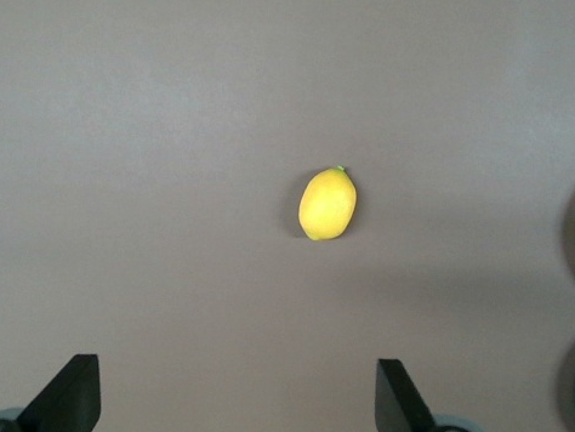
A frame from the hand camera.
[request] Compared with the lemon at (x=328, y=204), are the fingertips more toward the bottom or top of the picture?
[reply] bottom
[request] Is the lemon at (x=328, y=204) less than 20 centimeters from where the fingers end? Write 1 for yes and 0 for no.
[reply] 0
